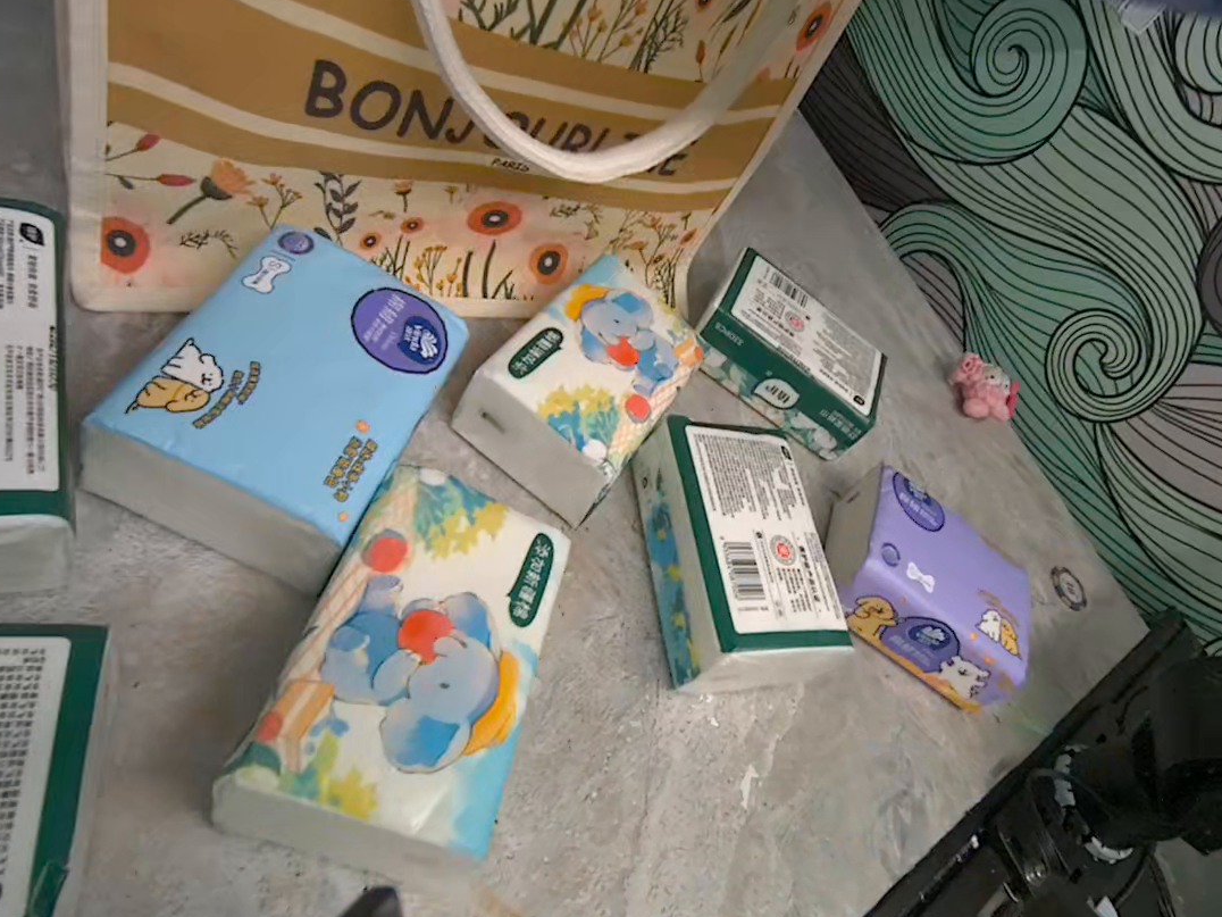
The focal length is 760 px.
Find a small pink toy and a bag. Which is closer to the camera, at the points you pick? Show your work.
Small pink toy: at (984, 385), depth ≈ 72.9 cm
Bag: at (346, 10), depth ≈ 30.1 cm
Depths: 30.1 < 72.9
Answer: bag
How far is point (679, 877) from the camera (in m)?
0.37
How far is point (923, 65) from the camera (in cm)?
85.9
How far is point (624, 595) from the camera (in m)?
0.43
